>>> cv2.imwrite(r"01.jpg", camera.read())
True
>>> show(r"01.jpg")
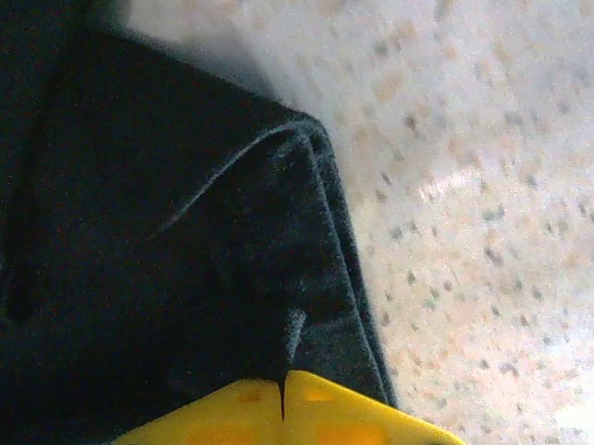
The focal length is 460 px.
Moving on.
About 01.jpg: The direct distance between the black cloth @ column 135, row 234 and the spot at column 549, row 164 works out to 80 millimetres.
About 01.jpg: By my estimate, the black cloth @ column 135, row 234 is 91 millimetres from the camera.
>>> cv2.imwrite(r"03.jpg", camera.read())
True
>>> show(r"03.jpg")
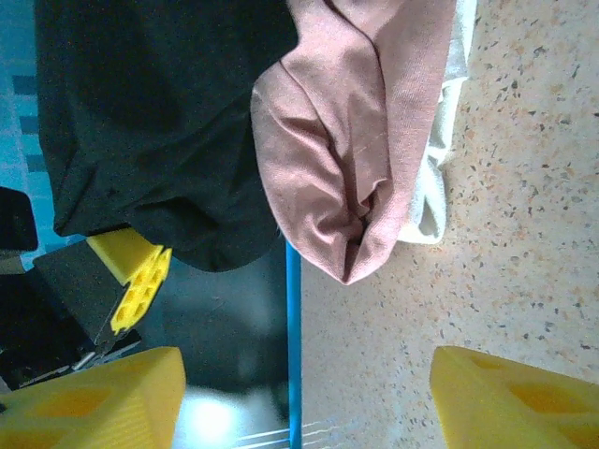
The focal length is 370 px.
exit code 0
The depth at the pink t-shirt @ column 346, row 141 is 167 millimetres.
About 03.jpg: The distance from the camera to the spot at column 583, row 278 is 107 millimetres.
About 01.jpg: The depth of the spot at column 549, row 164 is 86 millimetres.
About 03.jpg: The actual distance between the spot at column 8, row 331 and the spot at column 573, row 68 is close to 257 millimetres.
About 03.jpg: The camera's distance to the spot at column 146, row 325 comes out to 499 millimetres.
